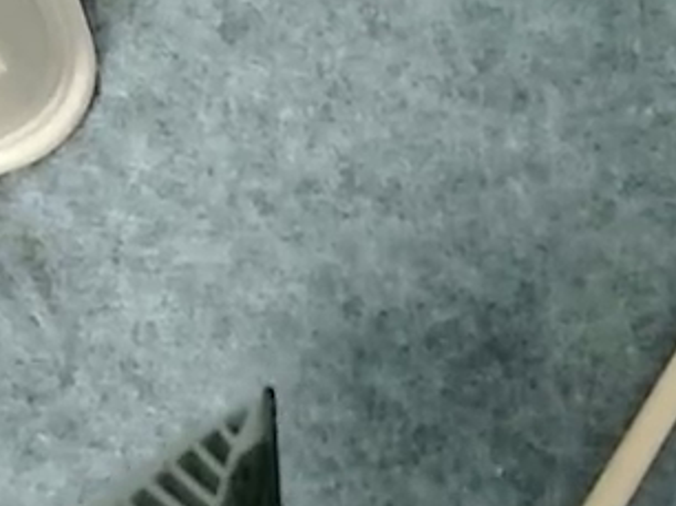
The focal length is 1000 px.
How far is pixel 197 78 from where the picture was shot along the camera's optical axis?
16.7 centimetres

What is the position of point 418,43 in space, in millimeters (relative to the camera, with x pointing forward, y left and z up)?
(166, -13, 35)

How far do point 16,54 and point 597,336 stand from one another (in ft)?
0.319

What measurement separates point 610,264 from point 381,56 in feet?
0.167

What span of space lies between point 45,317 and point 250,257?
34mm

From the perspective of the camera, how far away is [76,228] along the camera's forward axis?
16.5 centimetres

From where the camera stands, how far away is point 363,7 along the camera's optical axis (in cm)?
16.7

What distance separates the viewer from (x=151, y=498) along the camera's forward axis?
0.105 m

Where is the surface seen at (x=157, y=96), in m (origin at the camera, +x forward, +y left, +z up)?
(0.167, 0.030, 0.026)

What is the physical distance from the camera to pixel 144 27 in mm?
169

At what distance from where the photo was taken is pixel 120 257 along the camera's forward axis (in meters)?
0.164

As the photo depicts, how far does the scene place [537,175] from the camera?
16.2 cm

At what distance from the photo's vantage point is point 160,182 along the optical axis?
16.5cm

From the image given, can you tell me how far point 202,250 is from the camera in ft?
0.536

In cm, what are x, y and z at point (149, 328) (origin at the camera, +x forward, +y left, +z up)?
(16.2, 3.0, -1.2)

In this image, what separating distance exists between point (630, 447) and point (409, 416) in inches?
1.36

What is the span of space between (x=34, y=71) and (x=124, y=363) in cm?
4.7

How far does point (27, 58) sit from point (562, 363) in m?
0.093
